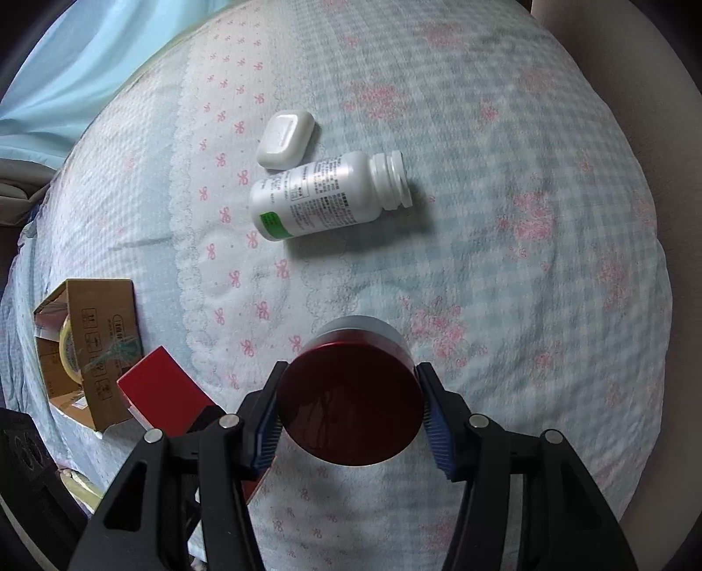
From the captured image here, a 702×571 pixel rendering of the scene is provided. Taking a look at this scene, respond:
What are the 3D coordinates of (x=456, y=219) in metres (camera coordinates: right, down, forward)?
(0.077, -0.060, 0.182)

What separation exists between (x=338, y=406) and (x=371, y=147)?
19.4 cm

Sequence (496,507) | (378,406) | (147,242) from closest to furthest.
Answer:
(496,507), (378,406), (147,242)

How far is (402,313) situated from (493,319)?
7.0 cm

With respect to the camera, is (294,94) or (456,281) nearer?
(456,281)

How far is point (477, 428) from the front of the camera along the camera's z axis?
0.068 meters

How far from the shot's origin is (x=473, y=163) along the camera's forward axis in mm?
175

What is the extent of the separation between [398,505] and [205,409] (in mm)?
192

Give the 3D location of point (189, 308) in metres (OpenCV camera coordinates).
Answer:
(-0.173, 0.009, 0.251)

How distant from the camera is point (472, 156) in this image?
17.4 centimetres

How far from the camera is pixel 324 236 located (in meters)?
0.210

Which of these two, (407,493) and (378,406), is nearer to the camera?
(378,406)

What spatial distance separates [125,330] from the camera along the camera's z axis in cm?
23.5

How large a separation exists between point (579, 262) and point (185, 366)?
397mm

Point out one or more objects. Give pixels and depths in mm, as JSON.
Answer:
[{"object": "white earbud case", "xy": [285, 139], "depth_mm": 199}, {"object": "blue checked bedspread", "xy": [505, 220], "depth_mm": 172}, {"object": "white bottle", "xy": [325, 193], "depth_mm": 164}, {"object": "dark red lid", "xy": [351, 409], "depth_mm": 89}]

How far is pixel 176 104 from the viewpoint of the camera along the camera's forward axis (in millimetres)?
248

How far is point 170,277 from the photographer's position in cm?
25.6

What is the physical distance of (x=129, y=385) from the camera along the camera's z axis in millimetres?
123
